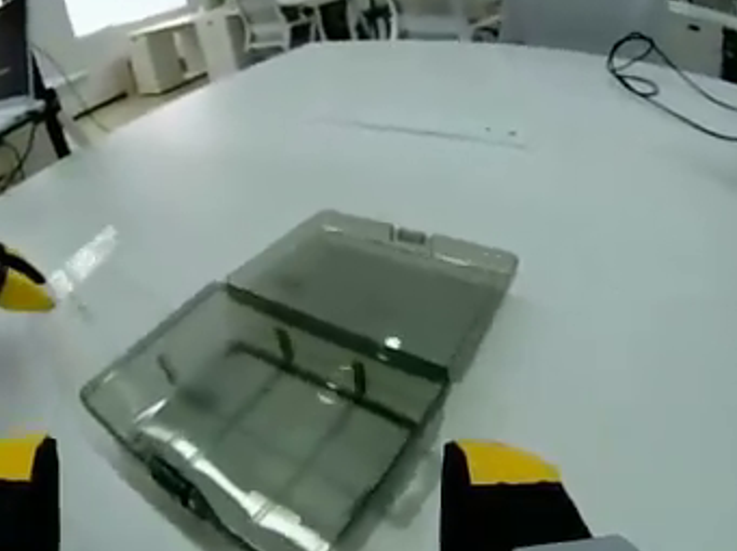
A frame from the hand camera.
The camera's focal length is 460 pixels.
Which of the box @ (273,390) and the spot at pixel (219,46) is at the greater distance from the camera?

the spot at pixel (219,46)

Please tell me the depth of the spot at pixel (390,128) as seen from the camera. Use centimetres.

58.4 centimetres

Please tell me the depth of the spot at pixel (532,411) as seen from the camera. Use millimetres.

241 millimetres

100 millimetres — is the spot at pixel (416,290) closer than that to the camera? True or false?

false

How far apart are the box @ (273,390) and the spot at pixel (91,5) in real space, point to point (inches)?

206.8 inches

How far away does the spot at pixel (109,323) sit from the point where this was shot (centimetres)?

32.2 centimetres

